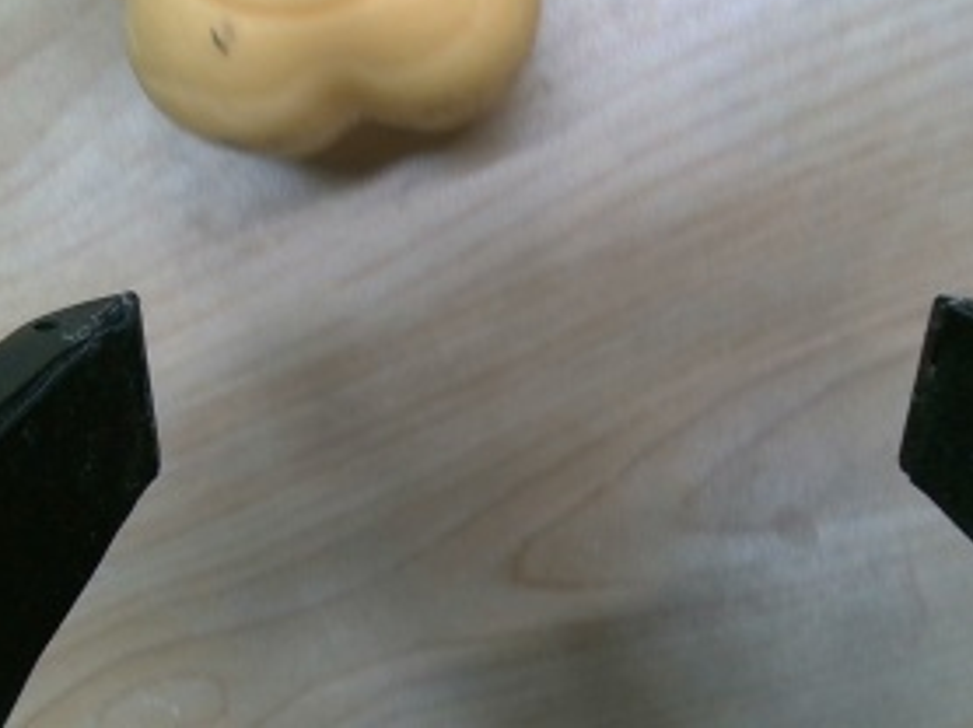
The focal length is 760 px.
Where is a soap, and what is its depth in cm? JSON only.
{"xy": [330, 1], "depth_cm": 8.7}
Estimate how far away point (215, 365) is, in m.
0.125
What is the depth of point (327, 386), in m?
0.124
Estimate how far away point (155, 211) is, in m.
0.123
